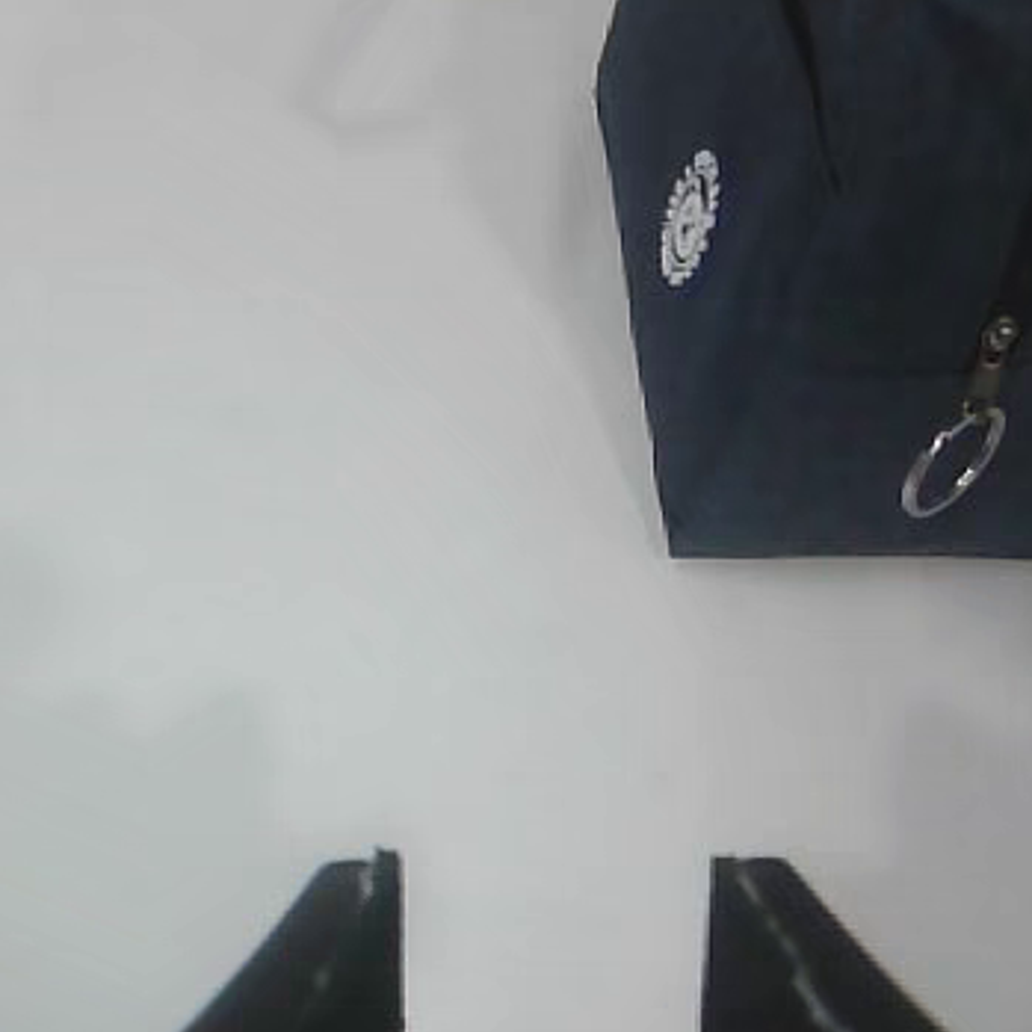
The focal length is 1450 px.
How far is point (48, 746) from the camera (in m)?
0.42
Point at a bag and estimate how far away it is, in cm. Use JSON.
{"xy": [924, 155], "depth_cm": 32.4}
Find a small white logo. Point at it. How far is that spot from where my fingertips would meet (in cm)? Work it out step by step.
Where the fingertips would meet: at (560, 1010), depth: about 12.0 cm
Small white logo: at (693, 199), depth: about 41.6 cm
Forward = object depth - fingertip depth = 41.6 - 12.0 = 29.6 cm
Right of the fingertips: about 4.5 cm
Down from the fingertips: about -14.4 cm
Distance = sqrt(forward^2 + right^2 + down^2) = sqrt(29.6^2 + 4.5^2 + (-14.4)^2) = 33.2 cm
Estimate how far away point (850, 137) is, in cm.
32.7
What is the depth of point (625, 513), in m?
0.45
